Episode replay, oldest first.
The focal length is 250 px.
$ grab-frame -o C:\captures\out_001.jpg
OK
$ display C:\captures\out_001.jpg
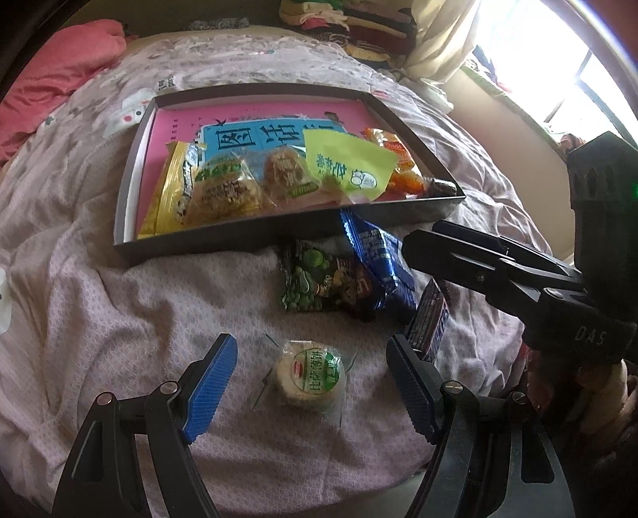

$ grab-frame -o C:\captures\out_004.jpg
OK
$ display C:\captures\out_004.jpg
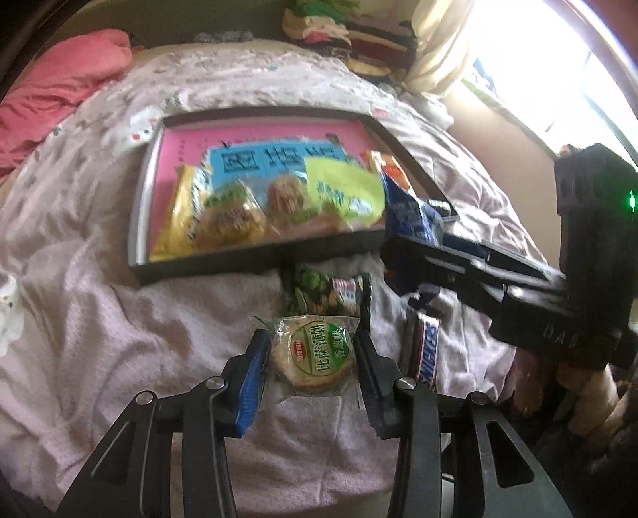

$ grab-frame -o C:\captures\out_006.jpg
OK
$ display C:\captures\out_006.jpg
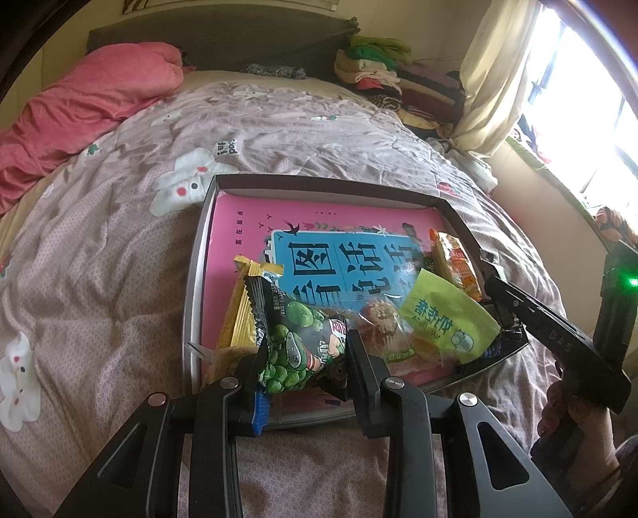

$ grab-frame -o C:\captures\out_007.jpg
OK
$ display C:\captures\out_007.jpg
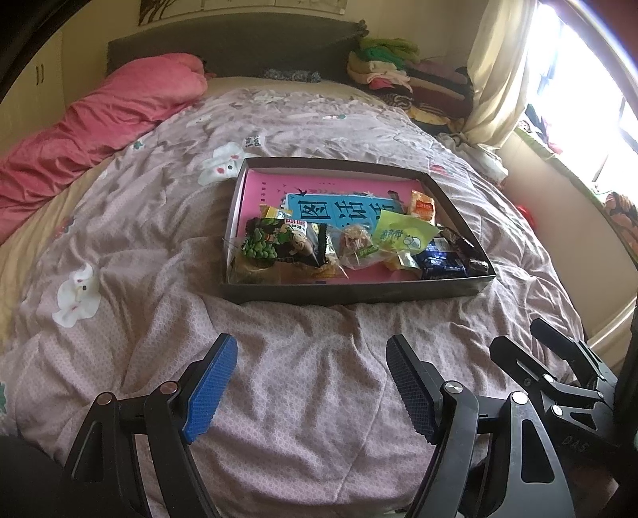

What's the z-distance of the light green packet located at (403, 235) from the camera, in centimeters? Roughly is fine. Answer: 23 cm
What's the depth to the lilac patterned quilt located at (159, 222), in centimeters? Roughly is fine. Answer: 26 cm
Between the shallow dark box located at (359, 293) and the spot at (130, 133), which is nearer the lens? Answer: the shallow dark box located at (359, 293)
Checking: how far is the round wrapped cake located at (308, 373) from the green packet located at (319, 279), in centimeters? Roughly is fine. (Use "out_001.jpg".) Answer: 6 cm
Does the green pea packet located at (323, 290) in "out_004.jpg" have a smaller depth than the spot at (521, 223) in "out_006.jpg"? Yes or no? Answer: yes
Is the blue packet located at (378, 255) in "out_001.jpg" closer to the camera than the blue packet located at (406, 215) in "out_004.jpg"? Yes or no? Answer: no
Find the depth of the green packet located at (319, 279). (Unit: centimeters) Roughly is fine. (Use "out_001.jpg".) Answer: 15 cm
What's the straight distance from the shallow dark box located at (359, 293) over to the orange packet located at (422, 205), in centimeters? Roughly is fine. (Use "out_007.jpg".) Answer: 18 cm
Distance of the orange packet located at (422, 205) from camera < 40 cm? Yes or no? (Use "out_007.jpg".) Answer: yes
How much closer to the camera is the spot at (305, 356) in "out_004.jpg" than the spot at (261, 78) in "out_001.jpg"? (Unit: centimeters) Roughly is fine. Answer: 24 cm
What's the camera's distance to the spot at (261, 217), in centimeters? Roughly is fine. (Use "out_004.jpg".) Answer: 17 cm
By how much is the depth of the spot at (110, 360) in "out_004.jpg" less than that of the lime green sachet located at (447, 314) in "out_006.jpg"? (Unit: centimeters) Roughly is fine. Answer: 6 cm
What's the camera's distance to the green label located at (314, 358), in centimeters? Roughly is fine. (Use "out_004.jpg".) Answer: 10 cm
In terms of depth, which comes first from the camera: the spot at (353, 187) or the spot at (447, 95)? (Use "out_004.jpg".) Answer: the spot at (353, 187)
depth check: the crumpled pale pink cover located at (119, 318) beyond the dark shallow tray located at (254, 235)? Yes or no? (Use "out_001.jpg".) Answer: no
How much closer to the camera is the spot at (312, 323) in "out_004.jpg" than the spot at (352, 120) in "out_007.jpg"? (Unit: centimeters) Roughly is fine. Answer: 55 cm
